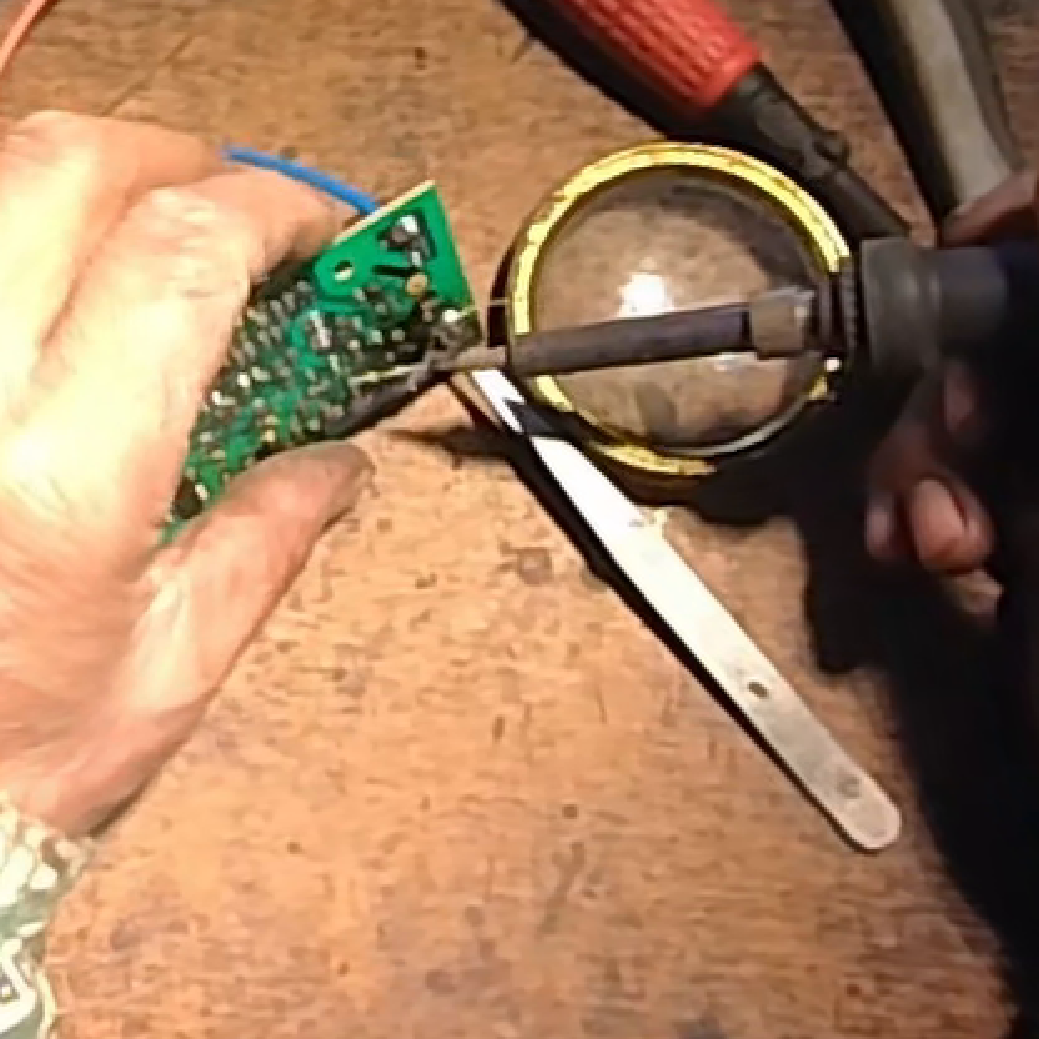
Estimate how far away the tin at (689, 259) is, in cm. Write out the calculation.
Edge pixels: (505, 264), (847, 264)
Physical size parallel to the image plane ≈ 6.8 cm
Apparent size = 847 - 505 = 342 px
Focal length ≈ 1610 px
Depth = focal length × physical size / apparent size = 1610 × 6.8 / 342 = 32.0 cm
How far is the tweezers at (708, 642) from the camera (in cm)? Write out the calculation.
Edge pixels: (482, 373), (889, 849)
Physical size parallel to the image plane ≈ 12.0 cm
Apparent size = √((889 - 482)² + (849 - 373)²) = 626 px
Depth = focal length × physical size / apparent size = 1610 × 12.0 / 626 = 30.9 cm
